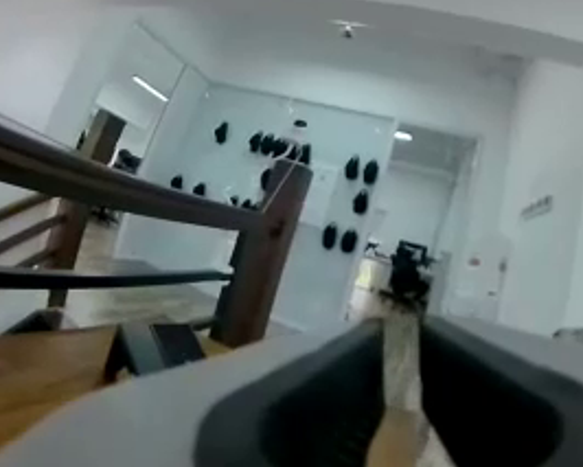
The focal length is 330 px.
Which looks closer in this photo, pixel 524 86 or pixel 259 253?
pixel 259 253

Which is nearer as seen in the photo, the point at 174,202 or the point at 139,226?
the point at 174,202

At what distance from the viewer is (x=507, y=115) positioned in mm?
2991

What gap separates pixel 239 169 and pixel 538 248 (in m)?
3.297

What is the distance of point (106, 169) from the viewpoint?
67.8 cm

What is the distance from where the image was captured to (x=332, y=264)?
360.4 centimetres

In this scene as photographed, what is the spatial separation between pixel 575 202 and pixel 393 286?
18.221 feet

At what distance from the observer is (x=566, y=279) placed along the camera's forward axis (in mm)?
1146

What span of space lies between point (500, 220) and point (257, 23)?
3918 millimetres

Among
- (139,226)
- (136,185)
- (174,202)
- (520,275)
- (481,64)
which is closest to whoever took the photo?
(136,185)

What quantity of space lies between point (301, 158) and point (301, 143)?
0.189m

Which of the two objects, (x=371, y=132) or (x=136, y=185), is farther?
(x=371, y=132)

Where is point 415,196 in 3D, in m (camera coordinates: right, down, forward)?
(2.524, -0.721, 6.462)

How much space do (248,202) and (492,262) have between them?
2.701m

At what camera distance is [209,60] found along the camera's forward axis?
4.051 meters

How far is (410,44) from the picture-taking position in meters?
3.328

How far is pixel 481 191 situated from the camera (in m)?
3.052

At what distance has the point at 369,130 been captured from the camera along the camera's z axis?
11.666 ft

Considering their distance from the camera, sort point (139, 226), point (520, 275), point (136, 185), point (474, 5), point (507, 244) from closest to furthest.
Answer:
point (136, 185)
point (474, 5)
point (520, 275)
point (507, 244)
point (139, 226)

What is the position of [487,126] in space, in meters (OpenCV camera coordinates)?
(2.141, -1.147, 3.068)

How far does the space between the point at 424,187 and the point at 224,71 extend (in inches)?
175.48

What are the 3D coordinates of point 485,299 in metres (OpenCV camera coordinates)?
(1.426, 0.561, 2.253)

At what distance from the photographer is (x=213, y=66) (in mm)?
4165
